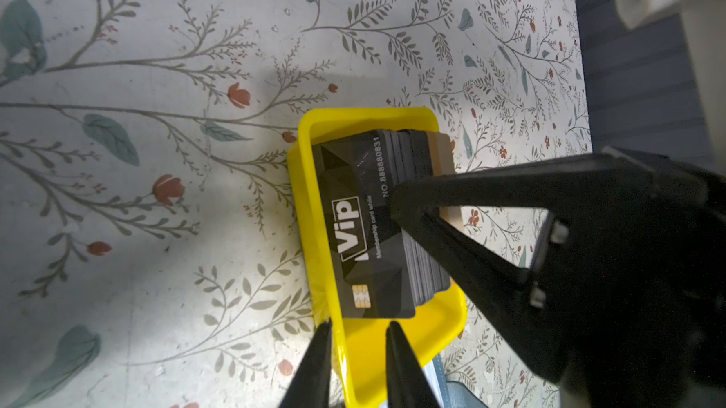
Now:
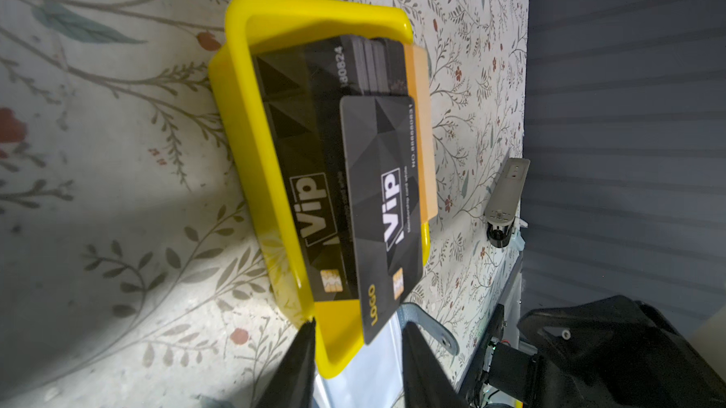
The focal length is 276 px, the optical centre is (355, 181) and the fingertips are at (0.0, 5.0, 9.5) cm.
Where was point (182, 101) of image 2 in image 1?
[268, 175]
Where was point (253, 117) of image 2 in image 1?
[310, 188]
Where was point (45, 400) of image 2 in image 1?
[155, 375]
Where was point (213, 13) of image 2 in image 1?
[294, 119]
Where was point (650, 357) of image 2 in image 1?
out of view
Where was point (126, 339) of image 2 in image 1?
[207, 343]
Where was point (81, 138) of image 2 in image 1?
[209, 196]
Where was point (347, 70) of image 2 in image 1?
[382, 152]
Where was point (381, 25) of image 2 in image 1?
[408, 120]
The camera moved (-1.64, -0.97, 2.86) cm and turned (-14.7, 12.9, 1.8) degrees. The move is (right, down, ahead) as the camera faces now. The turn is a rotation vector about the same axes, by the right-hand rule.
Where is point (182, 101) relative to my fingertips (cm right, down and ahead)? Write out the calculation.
Same point in image 1: (268, 175)
Lens distortion: small
Without the rotation = (268, 175) rotated by (14.7, -12.9, -1.8) degrees = (186, 101)
Shift in x = 186 - 182 = 4 px, too small to triangulate
Depth: about 9.8 cm
Right of the camera: about -6.2 cm
Down from the camera: about -2.6 cm
Offset = (right, down, depth) - fingertips = (-6.2, -2.6, 9.8) - (0.0, 5.0, 9.5) = (-6.2, -7.6, 0.3) cm
Would the fingertips close on that exact spot? no
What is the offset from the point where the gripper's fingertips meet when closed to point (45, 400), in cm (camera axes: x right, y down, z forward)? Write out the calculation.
Same point in image 1: (155, 375)
Lens distortion: small
Without the rotation = (155, 375) rotated by (14.7, -12.9, -1.8) degrees = (89, 317)
Shift in y = 317 - 400 = -83 px
Pixels from centre = 317 - 181 = 136 px
Depth = (focal length * move down - pixels from centre * move ahead) / shift = (276 * (-0.97) - 136 * 2.86) / (-83) = (-267.72 - 388.96) / (-83) = -656.68 / (-83) = 7.9 cm
Right of the camera: about -9.0 cm
Down from the camera: about 5.9 cm
Offset = (right, down, depth) - fingertips = (-9.0, 5.9, 7.9) - (0.0, 5.0, 9.5) = (-9.0, 0.9, -1.6) cm
Would the fingertips close on that exact spot? no
